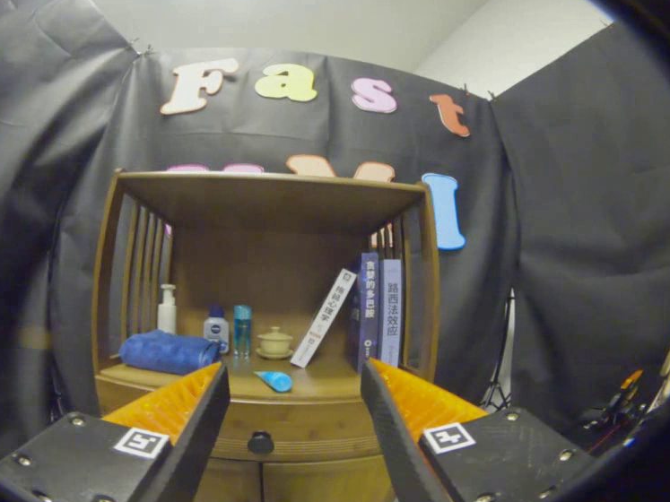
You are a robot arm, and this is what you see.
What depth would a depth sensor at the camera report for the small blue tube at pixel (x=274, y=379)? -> Close to 16.9 inches.
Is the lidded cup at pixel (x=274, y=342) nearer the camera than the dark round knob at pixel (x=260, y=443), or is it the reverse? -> Pretty sure it's the dark round knob.
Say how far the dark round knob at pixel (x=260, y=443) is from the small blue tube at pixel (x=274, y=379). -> Best guess: 5.3 inches.
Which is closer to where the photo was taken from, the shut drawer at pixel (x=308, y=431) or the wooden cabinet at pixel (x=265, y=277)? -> It's the shut drawer.
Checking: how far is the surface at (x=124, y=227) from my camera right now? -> It's roughly 27.2 inches from the lens.
